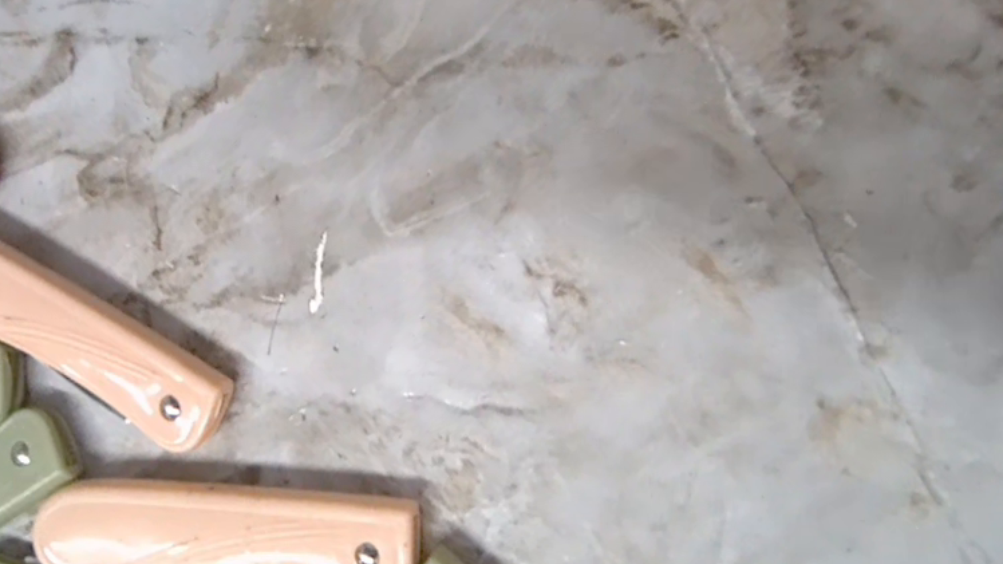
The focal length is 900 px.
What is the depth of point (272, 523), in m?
0.211
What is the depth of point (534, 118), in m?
0.207
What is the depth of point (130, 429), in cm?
23.1
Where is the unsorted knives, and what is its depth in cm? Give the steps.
Pixel: (224, 529)
Endpoints: (34, 522), (422, 551)
Apparent size = sqrt((422 - 34)^2 + (551 - 522)^2) = 389 px
True size: about 9.8 cm
Distance from the camera = focal length * true size / apparent size = 900 * 9.8 / 389 = 22.7 cm
